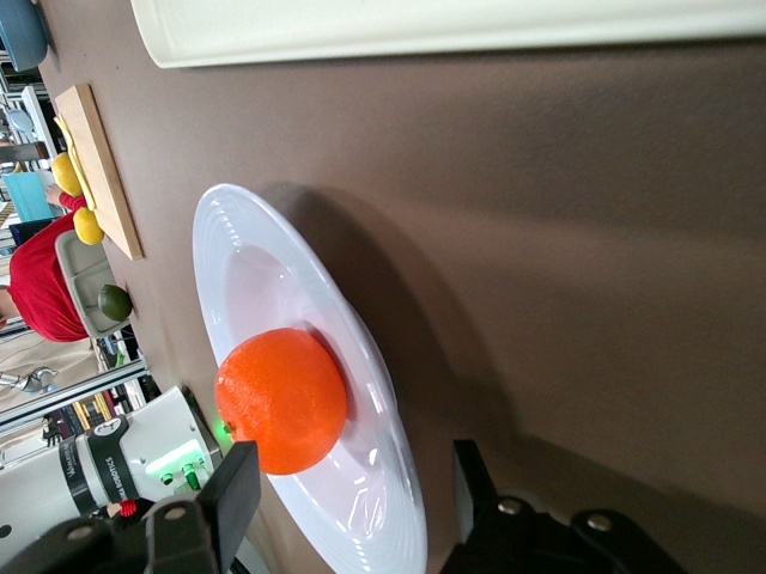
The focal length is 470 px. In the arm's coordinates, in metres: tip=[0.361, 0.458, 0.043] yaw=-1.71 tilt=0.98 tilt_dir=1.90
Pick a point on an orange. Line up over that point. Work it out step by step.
Orange: at (281, 401)
Going straight down, the gripper lands at: (384, 440)
Gap right in the image ≈ -0.059 m
Gap up in the image ≈ -0.015 m (measured in the arm's xy plane; from this camera angle, the point appears above the landing spot)
Image right, in the arm's axes = (cos(yaw), sin(yaw)) = (cos(-1.71), sin(-1.71)) = (-0.139, -0.990)
Image up, in the arm's axes = (-sin(yaw), cos(yaw)) = (0.990, -0.139)
Move = gap right × image right + gap up × image up = -0.059 × (-0.139, -0.990) + (-0.015) × (0.990, -0.139) = (-0.007, 0.060) m
New position = tip + move = (0.361, 0.458) + (-0.007, 0.060) = (0.354, 0.518) m
Distance to move = √((-0.007)² + 0.060²) = 0.060 m
Lined up to begin with (within 0.02 m)? 0.060 ≥ 0.02, so no
